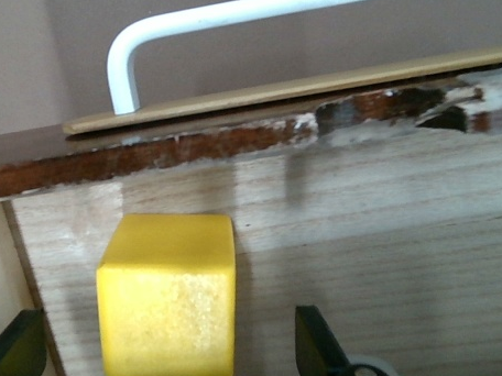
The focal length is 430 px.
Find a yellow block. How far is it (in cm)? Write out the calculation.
Pixel: (165, 274)
Endpoints: (98, 298), (233, 298)
Span in pixels = 233 - 98 = 135 px
True span: about 4.7 cm
Distance = focal length * true span / span in pixels = 430 * 4.7 / 135 = 15.0 cm
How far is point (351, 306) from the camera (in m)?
0.20
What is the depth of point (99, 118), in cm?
14.4
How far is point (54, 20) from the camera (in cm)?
27.8
